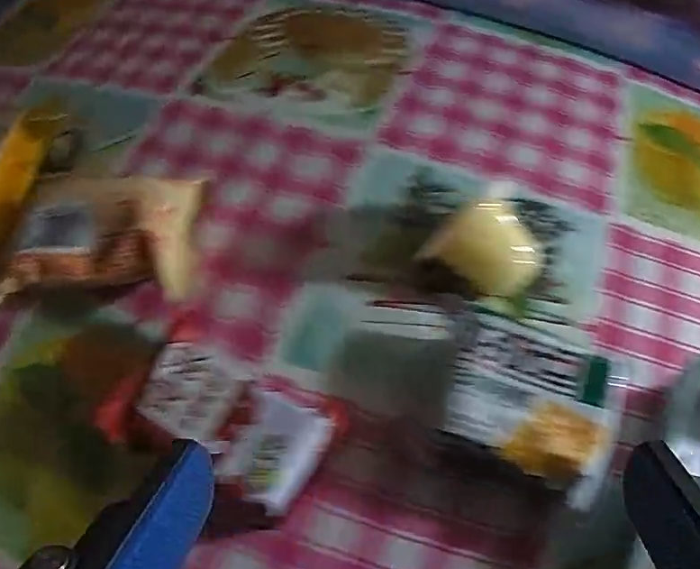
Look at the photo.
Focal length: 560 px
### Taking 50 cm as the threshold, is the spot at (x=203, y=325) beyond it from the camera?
Nope.

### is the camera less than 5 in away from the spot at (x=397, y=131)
Nope.

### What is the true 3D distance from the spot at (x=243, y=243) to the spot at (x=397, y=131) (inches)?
3.8 in.

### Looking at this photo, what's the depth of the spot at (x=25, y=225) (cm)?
20.9 cm.

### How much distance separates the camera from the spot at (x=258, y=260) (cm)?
23.6 cm.

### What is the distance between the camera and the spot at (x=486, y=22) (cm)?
32.3 cm.

